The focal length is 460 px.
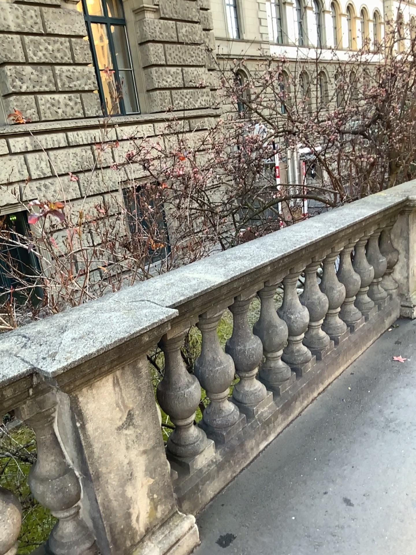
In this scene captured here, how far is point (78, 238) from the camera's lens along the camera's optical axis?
2.16 meters

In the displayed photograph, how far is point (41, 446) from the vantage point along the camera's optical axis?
5.11 ft

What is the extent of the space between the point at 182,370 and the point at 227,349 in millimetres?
379

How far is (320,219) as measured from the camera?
2.94m

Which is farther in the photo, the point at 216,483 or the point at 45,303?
the point at 216,483

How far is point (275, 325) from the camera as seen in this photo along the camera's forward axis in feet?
8.25

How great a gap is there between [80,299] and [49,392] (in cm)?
43

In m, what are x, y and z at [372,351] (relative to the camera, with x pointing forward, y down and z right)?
(3.41, 0.59, 1.23)

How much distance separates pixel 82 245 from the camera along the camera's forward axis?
6.86ft

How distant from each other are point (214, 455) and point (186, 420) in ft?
0.88

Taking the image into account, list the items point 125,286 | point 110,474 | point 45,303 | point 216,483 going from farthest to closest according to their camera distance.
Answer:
point 216,483
point 125,286
point 45,303
point 110,474

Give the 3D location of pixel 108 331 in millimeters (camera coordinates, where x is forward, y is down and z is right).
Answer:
(1477, 194, -318)

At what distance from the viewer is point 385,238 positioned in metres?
3.68

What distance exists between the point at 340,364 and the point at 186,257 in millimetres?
1330

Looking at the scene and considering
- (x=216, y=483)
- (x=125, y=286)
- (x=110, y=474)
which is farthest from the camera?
(x=216, y=483)

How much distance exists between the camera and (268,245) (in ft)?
8.04

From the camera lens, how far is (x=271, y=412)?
2535 mm

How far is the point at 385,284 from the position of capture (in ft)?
12.3

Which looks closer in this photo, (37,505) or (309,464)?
(37,505)

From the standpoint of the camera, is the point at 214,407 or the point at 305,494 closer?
the point at 305,494

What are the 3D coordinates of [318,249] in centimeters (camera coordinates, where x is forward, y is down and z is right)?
(267, -13, 65)

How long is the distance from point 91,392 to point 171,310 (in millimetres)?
387

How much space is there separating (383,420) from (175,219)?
1633mm
